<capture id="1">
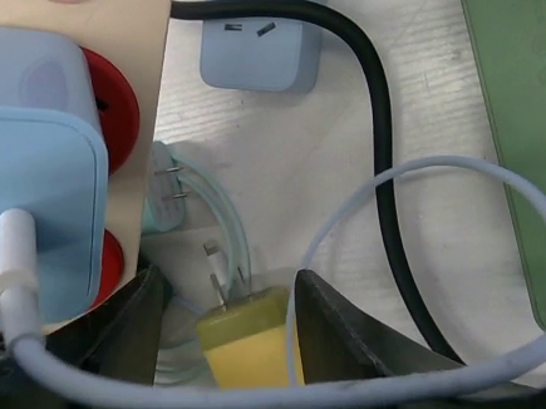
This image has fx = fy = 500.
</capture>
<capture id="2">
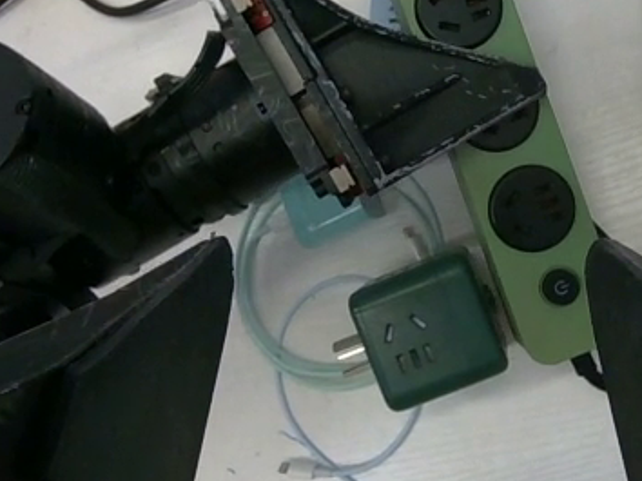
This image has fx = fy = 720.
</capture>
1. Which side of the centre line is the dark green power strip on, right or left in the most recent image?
right
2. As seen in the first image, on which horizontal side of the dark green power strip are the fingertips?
left
